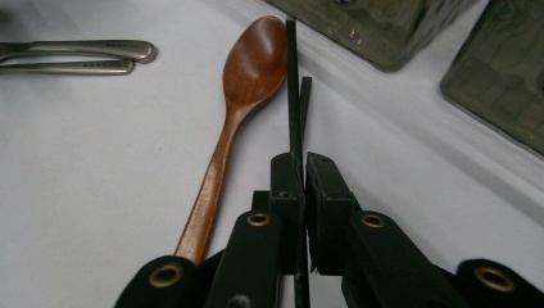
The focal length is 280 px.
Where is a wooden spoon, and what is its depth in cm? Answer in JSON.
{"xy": [255, 66], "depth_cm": 16.7}
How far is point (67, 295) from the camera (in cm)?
13.7
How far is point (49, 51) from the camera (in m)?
0.22
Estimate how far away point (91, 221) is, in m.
0.15
